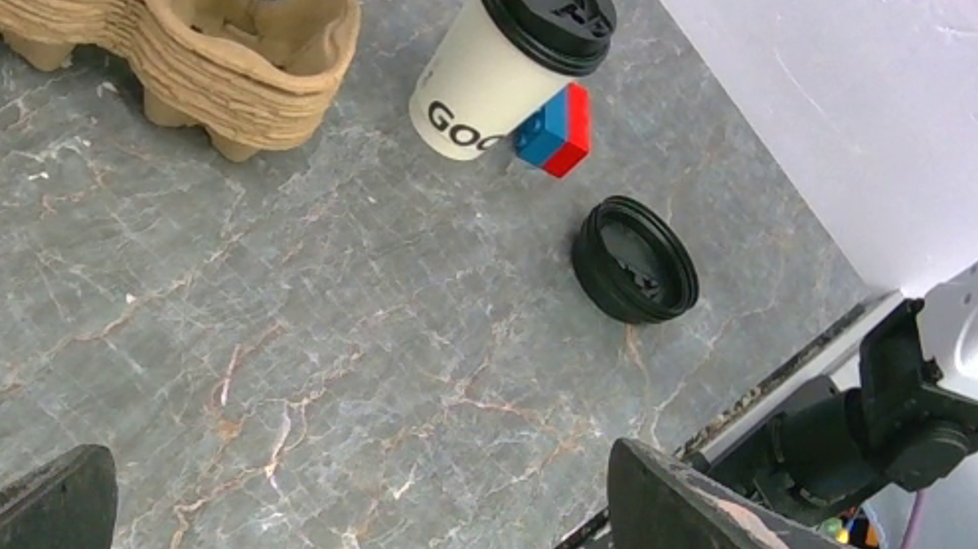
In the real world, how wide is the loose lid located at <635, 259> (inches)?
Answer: 3.6 inches
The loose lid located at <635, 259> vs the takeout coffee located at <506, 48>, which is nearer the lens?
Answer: the takeout coffee
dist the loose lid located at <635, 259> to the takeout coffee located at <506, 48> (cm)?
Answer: 18.3 centimetres
